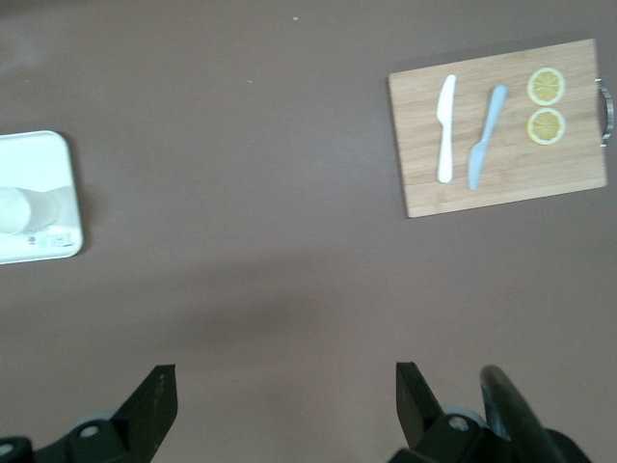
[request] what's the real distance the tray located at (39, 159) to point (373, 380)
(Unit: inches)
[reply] around 27.9 in
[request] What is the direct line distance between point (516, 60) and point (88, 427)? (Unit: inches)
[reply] around 28.2 in
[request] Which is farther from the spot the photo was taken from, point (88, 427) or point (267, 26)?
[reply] point (267, 26)
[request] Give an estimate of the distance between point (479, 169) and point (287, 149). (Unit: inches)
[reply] around 12.7 in
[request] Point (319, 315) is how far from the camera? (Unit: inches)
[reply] around 26.1 in
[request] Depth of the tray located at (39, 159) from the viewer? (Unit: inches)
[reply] around 25.4 in
